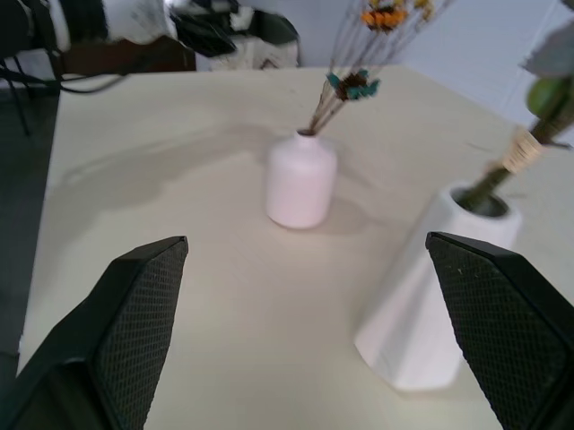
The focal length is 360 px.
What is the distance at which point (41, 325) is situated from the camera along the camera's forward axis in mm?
273

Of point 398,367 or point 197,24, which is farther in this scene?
point 197,24

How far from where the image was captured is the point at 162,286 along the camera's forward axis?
82 millimetres

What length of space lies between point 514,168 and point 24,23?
1.185 ft

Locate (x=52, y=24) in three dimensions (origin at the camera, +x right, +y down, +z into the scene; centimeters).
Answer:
(-19.0, -15.8, 28.7)

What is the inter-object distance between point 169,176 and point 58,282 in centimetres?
17.9

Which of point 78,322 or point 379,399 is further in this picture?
point 379,399

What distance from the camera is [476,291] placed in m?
0.08

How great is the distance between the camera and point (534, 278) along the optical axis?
0.07m

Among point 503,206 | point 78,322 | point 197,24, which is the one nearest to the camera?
point 78,322

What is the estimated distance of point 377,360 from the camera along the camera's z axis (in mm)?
252

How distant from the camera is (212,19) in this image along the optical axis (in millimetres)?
318

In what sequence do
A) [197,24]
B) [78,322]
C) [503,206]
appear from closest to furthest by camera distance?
[78,322] → [503,206] → [197,24]

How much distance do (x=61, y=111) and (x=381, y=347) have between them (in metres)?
0.57

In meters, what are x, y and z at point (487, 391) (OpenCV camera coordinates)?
(0.044, 0.037, 0.073)

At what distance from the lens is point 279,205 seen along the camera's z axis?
359 millimetres

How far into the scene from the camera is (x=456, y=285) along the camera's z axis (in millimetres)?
87

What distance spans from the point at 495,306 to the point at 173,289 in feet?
0.24

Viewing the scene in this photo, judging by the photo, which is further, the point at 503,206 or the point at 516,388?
the point at 503,206

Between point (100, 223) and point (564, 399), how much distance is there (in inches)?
15.35

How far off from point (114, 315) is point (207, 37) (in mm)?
316

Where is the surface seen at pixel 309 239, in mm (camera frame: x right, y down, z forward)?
(30, 27, 381)

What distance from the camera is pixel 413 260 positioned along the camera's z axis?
218 millimetres
